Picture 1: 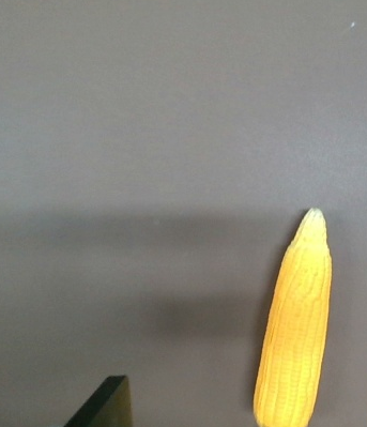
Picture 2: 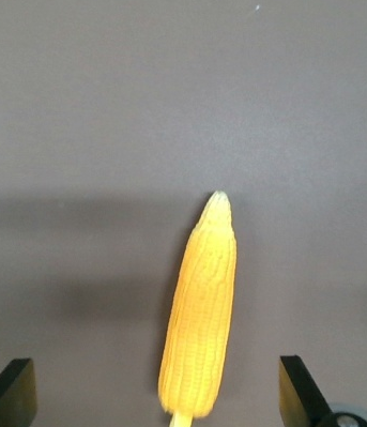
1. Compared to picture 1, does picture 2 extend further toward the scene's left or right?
right
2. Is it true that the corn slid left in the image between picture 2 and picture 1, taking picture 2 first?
no
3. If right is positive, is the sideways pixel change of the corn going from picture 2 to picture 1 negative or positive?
positive
